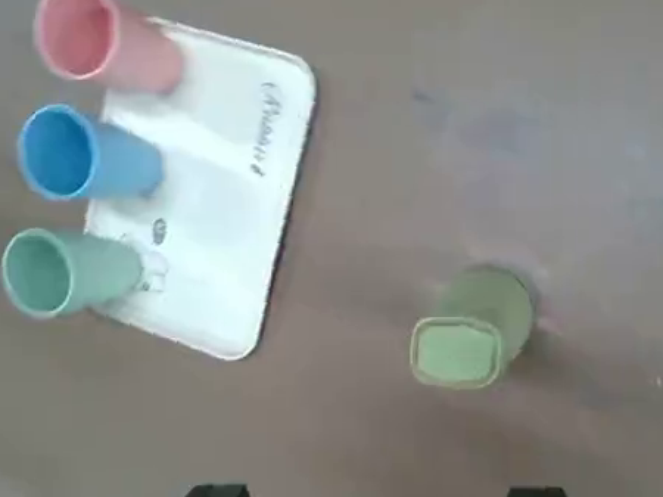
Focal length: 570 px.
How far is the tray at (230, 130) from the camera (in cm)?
57.9
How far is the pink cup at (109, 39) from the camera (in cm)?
49.0
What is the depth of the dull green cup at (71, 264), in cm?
52.8
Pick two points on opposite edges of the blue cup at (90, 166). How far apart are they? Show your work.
True size ≈ 6.8 cm
Edges: (90, 117), (90, 198)
Apparent size = 198 - 117 = 81 px
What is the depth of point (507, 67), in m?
0.49
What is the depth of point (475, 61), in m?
0.50
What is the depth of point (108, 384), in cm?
64.2
